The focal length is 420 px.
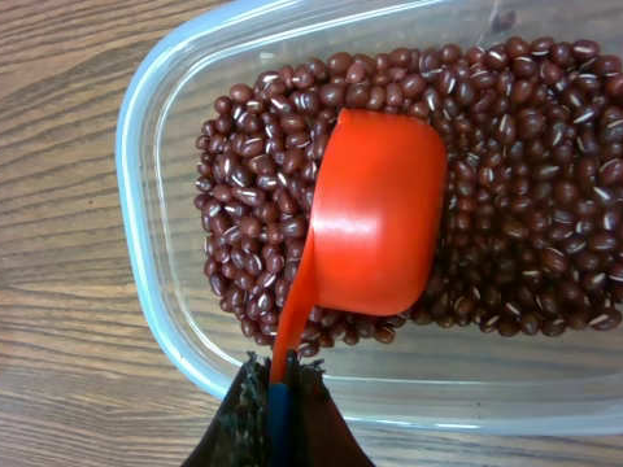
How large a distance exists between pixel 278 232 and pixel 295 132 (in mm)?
33

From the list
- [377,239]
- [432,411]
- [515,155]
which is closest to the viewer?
[377,239]

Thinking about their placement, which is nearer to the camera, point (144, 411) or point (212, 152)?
point (212, 152)

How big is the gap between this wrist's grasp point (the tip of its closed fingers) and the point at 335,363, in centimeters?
10.5

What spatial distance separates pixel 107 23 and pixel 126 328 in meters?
0.155

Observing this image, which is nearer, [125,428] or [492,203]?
[492,203]

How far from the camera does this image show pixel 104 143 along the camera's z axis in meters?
0.208

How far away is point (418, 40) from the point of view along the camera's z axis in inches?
6.40

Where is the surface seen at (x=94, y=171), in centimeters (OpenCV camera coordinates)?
(-11.3, -3.2, 21.2)

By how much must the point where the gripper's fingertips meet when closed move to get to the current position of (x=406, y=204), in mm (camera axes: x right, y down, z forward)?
(29, -42, 12)

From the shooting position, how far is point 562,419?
0.573ft

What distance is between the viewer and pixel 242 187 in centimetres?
14.0

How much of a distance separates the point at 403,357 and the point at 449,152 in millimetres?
97

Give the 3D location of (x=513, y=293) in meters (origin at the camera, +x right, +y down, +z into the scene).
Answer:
(0.061, 0.018, 0.131)

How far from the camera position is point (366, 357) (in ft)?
0.628

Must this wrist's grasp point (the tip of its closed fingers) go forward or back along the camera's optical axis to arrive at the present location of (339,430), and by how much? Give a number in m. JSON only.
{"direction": "back", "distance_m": 0.030}

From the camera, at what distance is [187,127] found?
19.5 centimetres

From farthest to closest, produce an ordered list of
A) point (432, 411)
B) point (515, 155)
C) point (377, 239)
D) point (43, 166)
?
point (43, 166)
point (432, 411)
point (515, 155)
point (377, 239)

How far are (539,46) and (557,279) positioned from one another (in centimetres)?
6.9

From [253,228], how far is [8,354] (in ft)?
0.712

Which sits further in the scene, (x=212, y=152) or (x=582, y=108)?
(x=212, y=152)

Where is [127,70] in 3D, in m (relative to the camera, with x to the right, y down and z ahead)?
(-0.089, -0.079, 0.198)

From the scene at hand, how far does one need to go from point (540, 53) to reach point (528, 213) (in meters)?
0.047

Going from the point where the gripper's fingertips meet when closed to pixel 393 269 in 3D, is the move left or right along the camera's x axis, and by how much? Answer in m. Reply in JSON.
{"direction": "right", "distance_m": 0.026}

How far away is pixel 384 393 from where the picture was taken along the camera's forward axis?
0.630 ft

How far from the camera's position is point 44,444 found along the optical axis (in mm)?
256

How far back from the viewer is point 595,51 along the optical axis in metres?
0.121
